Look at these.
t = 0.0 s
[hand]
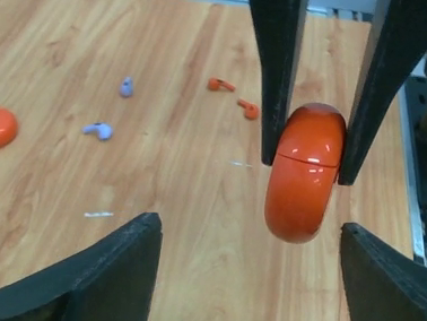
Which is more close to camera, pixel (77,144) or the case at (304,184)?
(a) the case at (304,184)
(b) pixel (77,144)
a
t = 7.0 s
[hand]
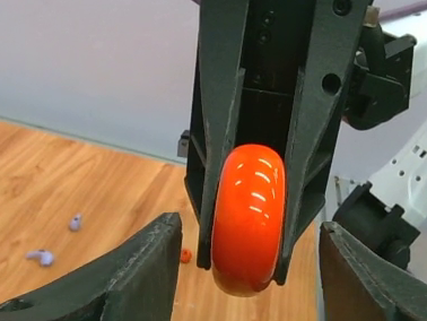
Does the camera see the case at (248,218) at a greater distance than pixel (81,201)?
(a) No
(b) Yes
a
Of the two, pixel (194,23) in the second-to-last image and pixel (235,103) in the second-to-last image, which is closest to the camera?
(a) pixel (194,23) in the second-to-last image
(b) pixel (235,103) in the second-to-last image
b
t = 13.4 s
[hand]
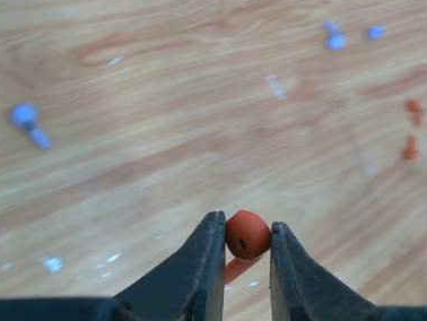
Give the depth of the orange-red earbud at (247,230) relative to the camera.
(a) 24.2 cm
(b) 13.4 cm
b
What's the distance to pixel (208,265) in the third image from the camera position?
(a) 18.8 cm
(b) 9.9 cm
b
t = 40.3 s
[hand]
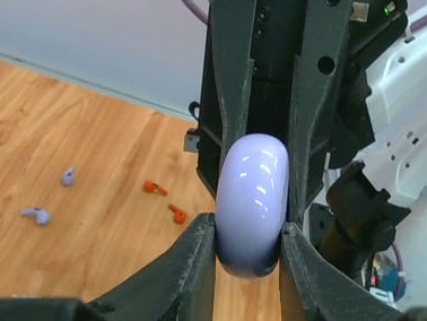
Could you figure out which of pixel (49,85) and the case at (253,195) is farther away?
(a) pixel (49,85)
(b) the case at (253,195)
a
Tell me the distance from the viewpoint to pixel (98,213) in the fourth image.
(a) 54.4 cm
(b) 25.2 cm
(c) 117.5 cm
a
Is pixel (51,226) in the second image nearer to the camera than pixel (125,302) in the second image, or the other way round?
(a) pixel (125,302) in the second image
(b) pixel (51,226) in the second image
a
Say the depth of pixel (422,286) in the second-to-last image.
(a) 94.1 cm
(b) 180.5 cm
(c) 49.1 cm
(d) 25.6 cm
c
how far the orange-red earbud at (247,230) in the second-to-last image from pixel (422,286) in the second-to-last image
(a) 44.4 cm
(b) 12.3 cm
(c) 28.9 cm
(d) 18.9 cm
a
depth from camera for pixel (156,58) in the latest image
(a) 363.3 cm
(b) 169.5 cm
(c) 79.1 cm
c
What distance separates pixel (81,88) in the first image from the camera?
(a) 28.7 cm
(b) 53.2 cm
b
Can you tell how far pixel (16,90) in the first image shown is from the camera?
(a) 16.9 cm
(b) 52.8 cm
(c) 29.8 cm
b
